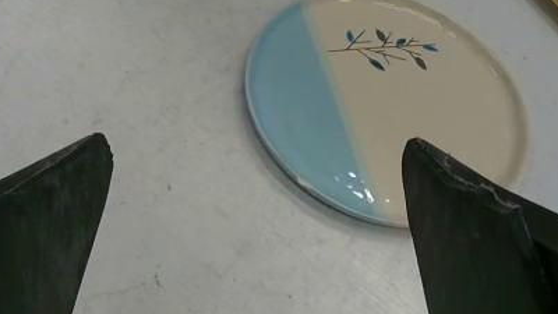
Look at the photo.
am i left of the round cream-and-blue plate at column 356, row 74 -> yes
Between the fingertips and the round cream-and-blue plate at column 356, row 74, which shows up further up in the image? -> the round cream-and-blue plate at column 356, row 74
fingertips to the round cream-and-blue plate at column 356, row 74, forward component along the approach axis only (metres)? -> ~0.183 m
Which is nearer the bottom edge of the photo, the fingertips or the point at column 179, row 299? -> the point at column 179, row 299
